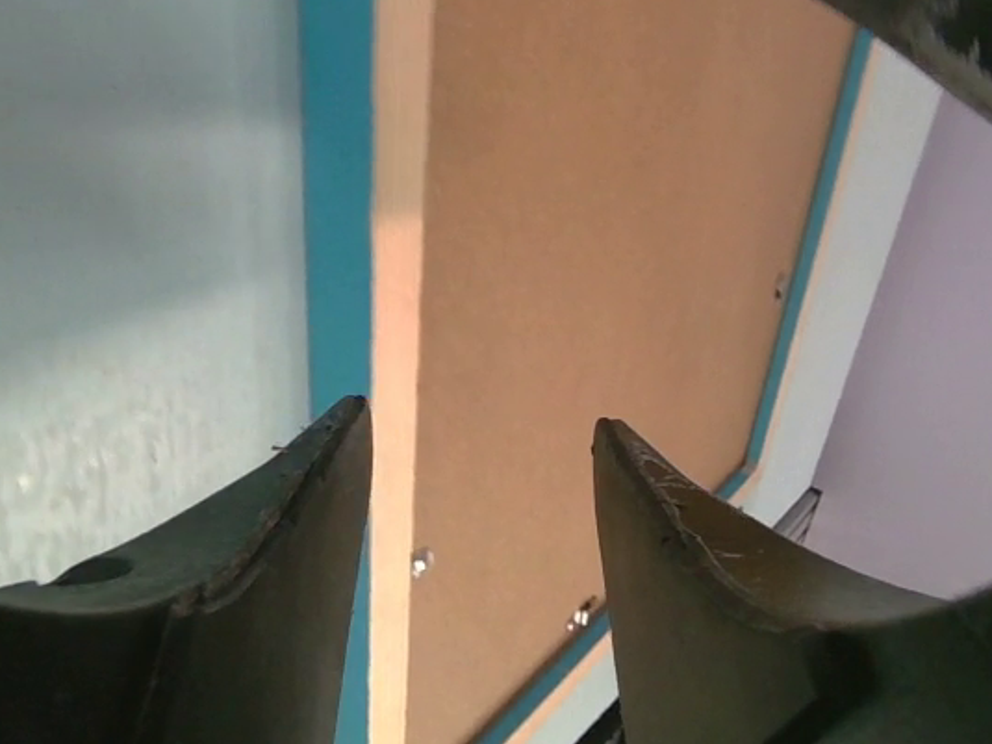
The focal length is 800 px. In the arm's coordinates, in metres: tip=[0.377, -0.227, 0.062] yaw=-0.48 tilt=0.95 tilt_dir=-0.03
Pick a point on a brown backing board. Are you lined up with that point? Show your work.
Brown backing board: at (636, 47)
Spot straight below the gripper: (333, 366)
Error right in the image ≈ 0.127 m
Error up in the image ≈ 0.048 m
Image right, in the arm's axes = (cos(yaw), sin(yaw)) = (cos(-0.48), sin(-0.48)) = (0.887, -0.462)
Image up, in the arm's axes = (-sin(yaw), cos(yaw)) = (0.462, 0.887)
Move = error right × image right + error up × image up = 0.127 × (0.887, -0.462) + 0.048 × (0.462, 0.887) = (0.135, -0.016) m
New position = tip + move = (0.377, -0.227) + (0.135, -0.016) = (0.512, -0.243) m
Distance to move = √(0.135² + (-0.016)²) = 0.136 m
Lined up (within 0.02 m)? 0.136 ≥ 0.02, so no
